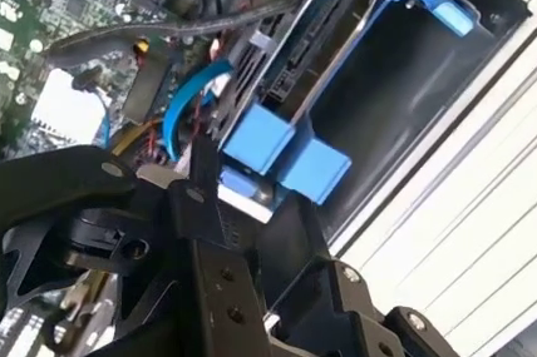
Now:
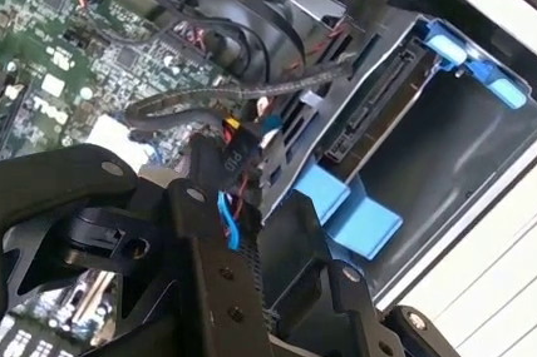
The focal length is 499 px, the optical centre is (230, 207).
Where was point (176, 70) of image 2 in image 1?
[128, 18]
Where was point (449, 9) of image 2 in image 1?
out of view
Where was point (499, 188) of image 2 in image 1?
[448, 123]
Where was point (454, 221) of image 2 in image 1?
[403, 159]
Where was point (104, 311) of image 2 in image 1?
hidden
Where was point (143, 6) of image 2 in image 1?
out of view
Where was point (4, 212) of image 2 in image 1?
on the gripper
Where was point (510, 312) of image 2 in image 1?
[482, 264]
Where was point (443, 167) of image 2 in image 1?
[398, 107]
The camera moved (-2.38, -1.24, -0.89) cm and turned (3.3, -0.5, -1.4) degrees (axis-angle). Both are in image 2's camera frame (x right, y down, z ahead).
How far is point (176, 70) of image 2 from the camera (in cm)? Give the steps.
Same point in image 1: (128, 18)
Lens distortion: small
Corrected for the turn = (128, 18) rotated by (-3.3, 0.5, 1.4) degrees = (139, 48)
Shift in x = 139 − 176 = -37 px
Pixels from centre = 139 − 230 = -91 px
Depth = (focal length × move right − pixels from centre × move ahead) ÷ shift = (499 × (-2.38) − (-91) × (-0.89)) ÷ (-37) = (-1187.62 − 80.99) ÷ (-37) = -1268.61 ÷ (-37) = 34.3 cm
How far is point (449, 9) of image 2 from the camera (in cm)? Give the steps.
Same point in image 1: out of view, so can't triangulate
Depth ≈ 19.7 cm
